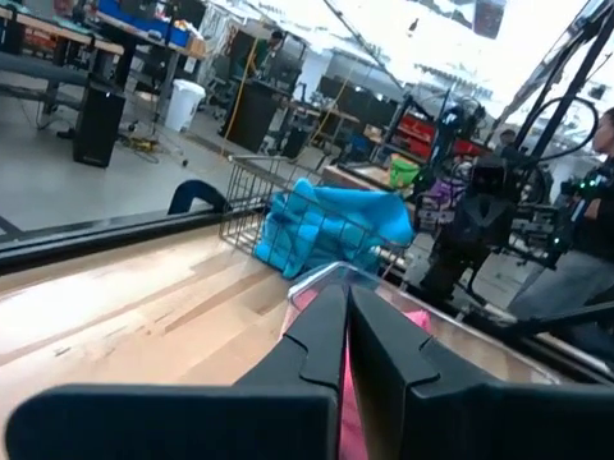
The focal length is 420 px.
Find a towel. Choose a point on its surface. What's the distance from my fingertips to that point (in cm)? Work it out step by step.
Where the fingertips would meet: pixel (349, 306), depth ≈ 11.0 cm
Towel: pixel (312, 237), depth ≈ 58.4 cm
Forward = object depth − fingertip depth = 58.4 − 11.0 = 47.4 cm
Right of the fingertips ≈ -0.8 cm
Down from the fingertips ≈ -1.4 cm
Straight-line distance = √(forward² + right² + down²) = √(47.4² + (-0.8)² + (-1.4)²) = 47.4 cm
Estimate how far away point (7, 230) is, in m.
1.953
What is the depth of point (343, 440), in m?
0.321
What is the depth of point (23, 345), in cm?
30.7
